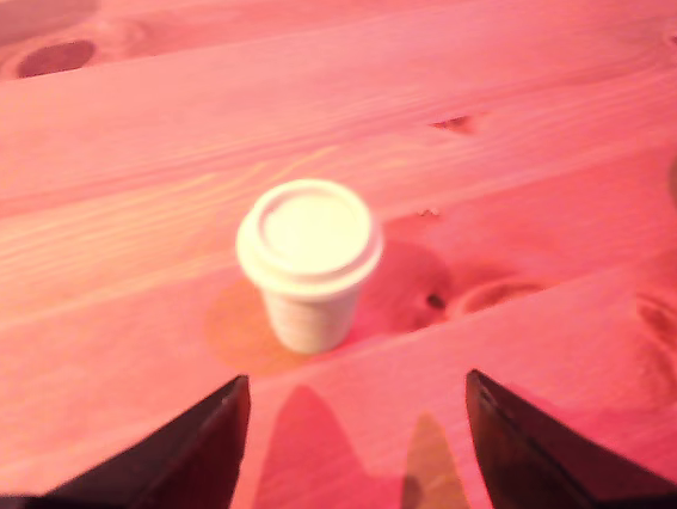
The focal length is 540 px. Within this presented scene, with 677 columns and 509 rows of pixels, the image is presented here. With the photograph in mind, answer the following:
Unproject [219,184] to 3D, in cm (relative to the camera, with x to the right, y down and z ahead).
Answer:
(-4.5, -2.6, 20.4)

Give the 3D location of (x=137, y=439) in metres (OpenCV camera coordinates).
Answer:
(-0.052, 0.048, 0.140)

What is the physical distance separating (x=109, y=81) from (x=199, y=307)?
0.137 meters

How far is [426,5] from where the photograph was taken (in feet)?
0.986

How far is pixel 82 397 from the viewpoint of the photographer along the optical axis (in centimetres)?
14.7

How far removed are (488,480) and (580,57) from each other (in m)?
0.226

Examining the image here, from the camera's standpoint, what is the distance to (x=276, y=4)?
298 mm

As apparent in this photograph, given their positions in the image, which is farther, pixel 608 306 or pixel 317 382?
pixel 608 306

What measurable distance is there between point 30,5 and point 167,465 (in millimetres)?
297

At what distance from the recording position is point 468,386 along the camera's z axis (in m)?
0.127

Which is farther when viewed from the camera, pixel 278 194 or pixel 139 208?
pixel 139 208

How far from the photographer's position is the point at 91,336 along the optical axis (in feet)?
0.523

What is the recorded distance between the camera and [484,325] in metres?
0.166

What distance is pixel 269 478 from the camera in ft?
0.440

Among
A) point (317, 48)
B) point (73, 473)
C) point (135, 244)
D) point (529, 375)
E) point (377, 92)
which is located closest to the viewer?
point (73, 473)

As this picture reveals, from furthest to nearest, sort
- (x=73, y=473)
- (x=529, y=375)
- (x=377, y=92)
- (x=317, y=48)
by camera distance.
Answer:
(x=317, y=48) → (x=377, y=92) → (x=529, y=375) → (x=73, y=473)

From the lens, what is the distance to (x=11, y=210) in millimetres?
192

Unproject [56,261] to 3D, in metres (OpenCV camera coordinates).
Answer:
(-0.093, 0.002, 0.178)

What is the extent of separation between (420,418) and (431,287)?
1.78 inches

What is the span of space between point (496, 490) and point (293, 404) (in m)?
0.058

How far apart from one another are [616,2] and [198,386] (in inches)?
11.99

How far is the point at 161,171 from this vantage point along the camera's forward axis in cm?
20.8

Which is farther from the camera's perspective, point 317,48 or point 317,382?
point 317,48
